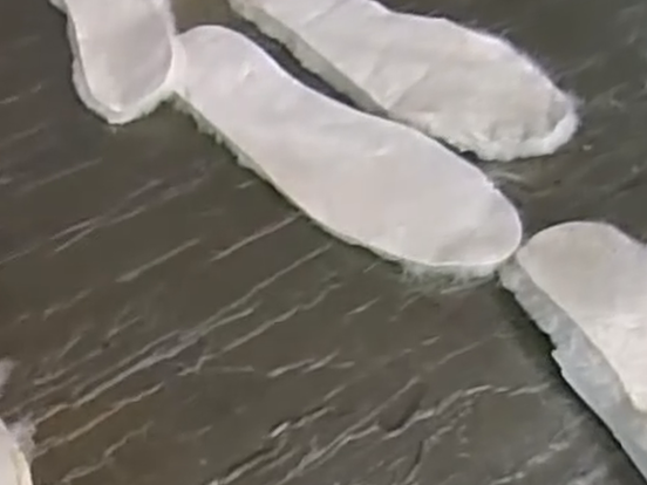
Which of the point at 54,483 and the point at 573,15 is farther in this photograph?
the point at 573,15

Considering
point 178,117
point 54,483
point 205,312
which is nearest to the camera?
point 54,483

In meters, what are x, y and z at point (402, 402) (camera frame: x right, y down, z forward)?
(0.042, 0.085, 0.462)

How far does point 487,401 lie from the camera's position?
465 mm

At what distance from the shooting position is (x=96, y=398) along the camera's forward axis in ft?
1.486

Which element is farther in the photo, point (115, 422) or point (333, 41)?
point (333, 41)

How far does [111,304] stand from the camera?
48.6cm

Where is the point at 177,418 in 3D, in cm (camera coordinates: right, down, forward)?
(-7.6, 9.2, 44.8)

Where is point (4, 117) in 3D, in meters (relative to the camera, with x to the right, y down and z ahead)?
(-0.214, -0.084, 0.572)

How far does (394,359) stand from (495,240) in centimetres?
9.4

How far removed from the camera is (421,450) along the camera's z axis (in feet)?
1.463

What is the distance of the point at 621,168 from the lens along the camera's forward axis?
1.860ft

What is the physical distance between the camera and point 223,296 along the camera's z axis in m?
0.493

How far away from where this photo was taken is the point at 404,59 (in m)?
0.599

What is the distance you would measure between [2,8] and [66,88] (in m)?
0.105

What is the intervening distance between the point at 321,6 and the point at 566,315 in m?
0.303

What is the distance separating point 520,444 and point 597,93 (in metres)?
0.275

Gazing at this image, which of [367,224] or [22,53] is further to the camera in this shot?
[22,53]

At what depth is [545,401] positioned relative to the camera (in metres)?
0.466

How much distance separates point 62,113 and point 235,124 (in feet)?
0.391

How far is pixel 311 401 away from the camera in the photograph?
0.460 metres

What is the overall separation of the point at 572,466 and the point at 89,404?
25.0 cm

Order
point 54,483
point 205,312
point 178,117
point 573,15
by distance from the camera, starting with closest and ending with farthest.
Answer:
1. point 54,483
2. point 205,312
3. point 178,117
4. point 573,15
